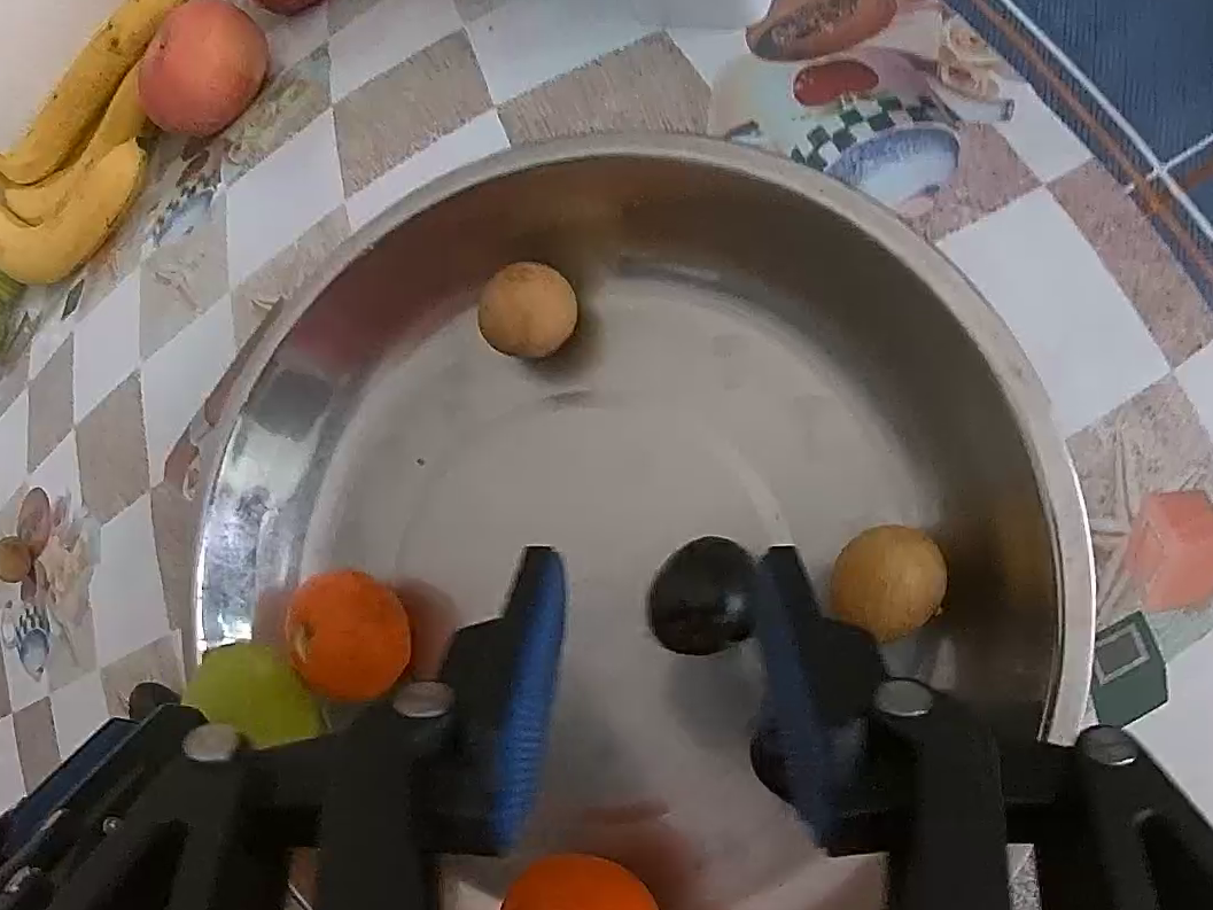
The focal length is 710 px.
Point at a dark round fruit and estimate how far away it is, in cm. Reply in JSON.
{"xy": [699, 611], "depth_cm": 14.2}
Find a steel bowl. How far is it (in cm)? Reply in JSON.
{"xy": [775, 367], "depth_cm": 17.3}
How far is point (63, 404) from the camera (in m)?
0.275
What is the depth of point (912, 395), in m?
0.151
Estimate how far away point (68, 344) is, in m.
0.288
